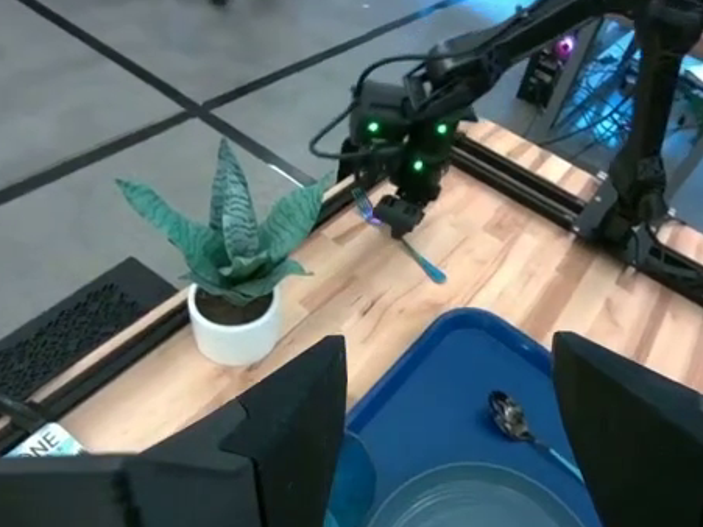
Where along the depth axis is the spot at pixel (462, 476), counting from the camera in metres? No need to be exact. Tell me briefly. -> The depth of the spot at pixel (462, 476) is 0.5 meters.
Distance of the spot at pixel (181, 105) relative to the spot at pixel (184, 178) in metres? No need to be exact. Reply in plain English. -> Straight-line distance, the spot at pixel (184, 178) to the spot at pixel (181, 105): 0.5 meters.
How much deeper does the spot at pixel (618, 125) sit in the image than the spot at pixel (150, 306) in metres? No need to be exact. Answer in a sentence. -> The additional distance from the camera to the spot at pixel (618, 125), beyond the spot at pixel (150, 306), is 1.7 meters.
Looking at this photo, what's the depth of the spot at pixel (184, 178) in metres? No need to be exact. Answer in a sentence. -> From the look of it, the spot at pixel (184, 178) is 2.1 meters from the camera.
How far off is the spot at pixel (201, 100) from whoever took this picture in metres? No need to be exact. Answer in a sentence. -> The distance from the camera to the spot at pixel (201, 100) comes out to 2.5 meters.
